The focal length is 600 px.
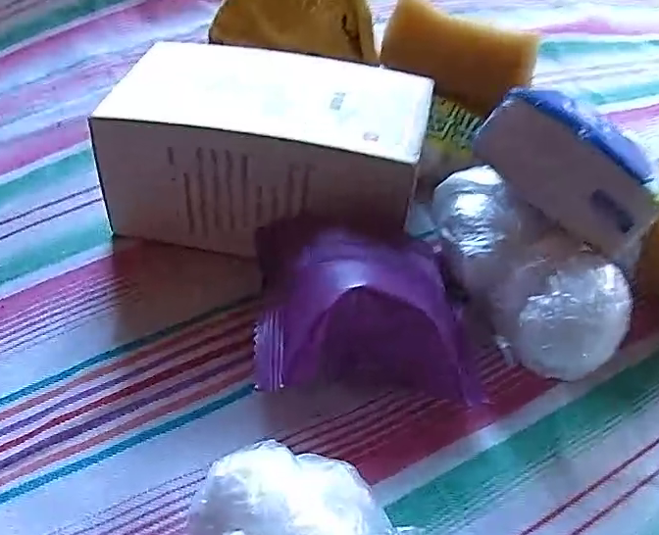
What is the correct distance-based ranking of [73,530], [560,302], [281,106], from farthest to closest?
[281,106] → [560,302] → [73,530]

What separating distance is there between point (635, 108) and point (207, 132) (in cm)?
24.4

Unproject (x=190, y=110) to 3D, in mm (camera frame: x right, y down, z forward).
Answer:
(-40, -48, 171)

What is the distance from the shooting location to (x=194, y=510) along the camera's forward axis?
122 millimetres

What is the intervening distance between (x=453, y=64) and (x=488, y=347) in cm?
11.0

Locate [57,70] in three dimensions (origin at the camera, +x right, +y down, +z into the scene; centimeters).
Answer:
(-13.3, -10.8, 27.5)

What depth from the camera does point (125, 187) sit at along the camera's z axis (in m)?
0.185

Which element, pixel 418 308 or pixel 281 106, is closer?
pixel 418 308

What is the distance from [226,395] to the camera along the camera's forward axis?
0.162m

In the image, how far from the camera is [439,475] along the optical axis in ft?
0.494

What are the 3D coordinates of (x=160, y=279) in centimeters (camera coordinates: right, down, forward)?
(-5.4, 0.3, 19.0)

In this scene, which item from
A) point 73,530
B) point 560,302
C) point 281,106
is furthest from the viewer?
point 281,106

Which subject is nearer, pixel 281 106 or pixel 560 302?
pixel 560 302

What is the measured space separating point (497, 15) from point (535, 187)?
0.755 ft

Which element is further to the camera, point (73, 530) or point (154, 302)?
point (154, 302)

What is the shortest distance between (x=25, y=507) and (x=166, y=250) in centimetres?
9.5

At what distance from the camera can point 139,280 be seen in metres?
0.189

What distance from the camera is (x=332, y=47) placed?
230mm

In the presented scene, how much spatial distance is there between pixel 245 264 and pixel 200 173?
35 millimetres

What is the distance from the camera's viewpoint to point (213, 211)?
18.4 cm

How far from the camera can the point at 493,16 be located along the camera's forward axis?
1.120 ft

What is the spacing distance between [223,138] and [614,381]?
0.140m

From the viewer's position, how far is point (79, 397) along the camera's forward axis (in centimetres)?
15.9
